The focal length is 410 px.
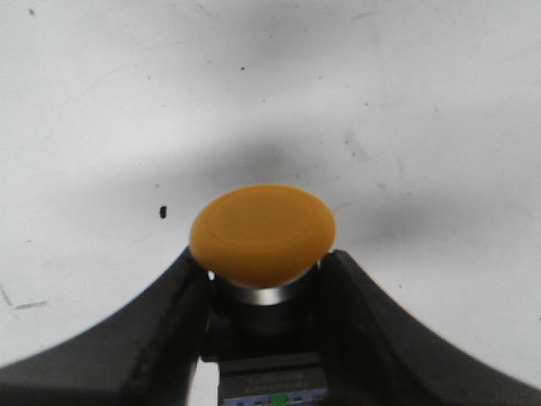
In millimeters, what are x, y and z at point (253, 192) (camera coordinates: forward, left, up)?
(117, 5, -2)

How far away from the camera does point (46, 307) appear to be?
0.21m

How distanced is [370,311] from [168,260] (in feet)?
0.45

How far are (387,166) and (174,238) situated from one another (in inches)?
4.13

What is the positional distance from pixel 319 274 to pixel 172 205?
102 millimetres

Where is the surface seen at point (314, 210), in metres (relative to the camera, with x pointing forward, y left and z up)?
(0.109, -0.012, -0.007)

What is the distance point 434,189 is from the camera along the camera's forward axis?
0.19 meters

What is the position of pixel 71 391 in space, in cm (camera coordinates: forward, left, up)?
(5.5, 2.6, -2.7)

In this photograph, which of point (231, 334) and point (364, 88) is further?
point (364, 88)

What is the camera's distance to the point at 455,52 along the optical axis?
0.17 meters

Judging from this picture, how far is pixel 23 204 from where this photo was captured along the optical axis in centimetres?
19.3

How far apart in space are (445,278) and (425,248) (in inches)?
0.77

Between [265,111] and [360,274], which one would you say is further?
[265,111]

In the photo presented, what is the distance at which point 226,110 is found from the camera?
0.595 ft

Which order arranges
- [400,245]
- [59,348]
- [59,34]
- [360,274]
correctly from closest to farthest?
[59,348], [360,274], [59,34], [400,245]

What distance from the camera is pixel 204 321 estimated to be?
106 mm

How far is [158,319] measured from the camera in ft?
0.25

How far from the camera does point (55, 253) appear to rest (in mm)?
200

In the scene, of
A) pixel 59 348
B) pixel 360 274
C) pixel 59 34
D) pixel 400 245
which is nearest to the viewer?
pixel 59 348

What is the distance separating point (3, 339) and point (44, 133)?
11.1cm

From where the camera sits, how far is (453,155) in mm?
187

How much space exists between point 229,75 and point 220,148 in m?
0.03

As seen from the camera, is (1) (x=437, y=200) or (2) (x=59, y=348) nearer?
(2) (x=59, y=348)
